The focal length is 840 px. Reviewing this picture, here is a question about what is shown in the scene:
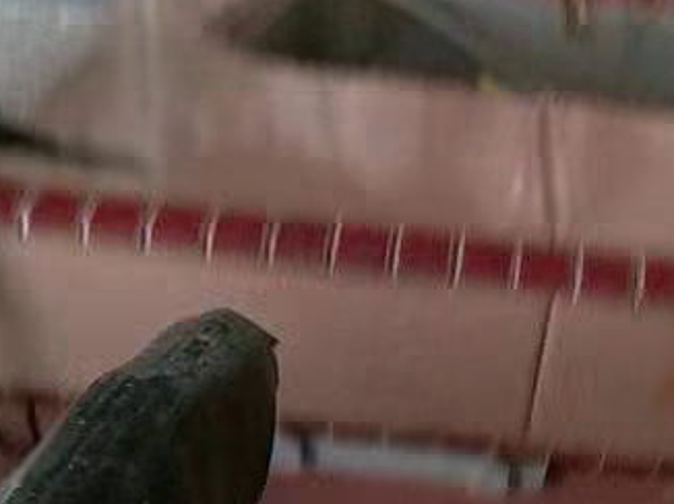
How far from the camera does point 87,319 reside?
0.905 feet

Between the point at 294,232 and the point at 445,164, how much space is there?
0.235 ft

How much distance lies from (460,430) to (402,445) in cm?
2.5

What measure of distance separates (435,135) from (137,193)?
0.383 feet

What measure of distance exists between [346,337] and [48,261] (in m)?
0.092

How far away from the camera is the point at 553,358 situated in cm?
25.8

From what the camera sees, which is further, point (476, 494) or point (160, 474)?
point (476, 494)

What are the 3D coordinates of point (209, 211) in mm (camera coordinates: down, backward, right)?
(-12, -262, -38)

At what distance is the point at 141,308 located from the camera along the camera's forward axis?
0.888 feet

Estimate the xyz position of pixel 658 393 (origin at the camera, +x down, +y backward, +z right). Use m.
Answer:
(0.046, -0.259, 0.105)

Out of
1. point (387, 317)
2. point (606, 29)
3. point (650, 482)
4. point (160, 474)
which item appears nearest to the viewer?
point (160, 474)

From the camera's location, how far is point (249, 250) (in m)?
0.256

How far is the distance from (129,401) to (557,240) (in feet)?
0.654

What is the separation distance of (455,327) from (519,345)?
0.071 feet

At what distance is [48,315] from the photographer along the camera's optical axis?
27.7 centimetres

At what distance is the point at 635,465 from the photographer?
0.931 ft

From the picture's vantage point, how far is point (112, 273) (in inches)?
10.43

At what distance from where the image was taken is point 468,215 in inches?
10.40

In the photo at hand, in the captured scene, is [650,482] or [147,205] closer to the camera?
[147,205]

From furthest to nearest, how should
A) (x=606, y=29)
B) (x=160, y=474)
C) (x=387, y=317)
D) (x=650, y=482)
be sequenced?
(x=606, y=29), (x=650, y=482), (x=387, y=317), (x=160, y=474)

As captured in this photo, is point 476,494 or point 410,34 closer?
point 476,494

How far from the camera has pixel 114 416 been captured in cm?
7.2

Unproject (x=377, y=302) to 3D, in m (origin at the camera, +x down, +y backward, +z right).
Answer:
(0.016, -0.256, 0.012)
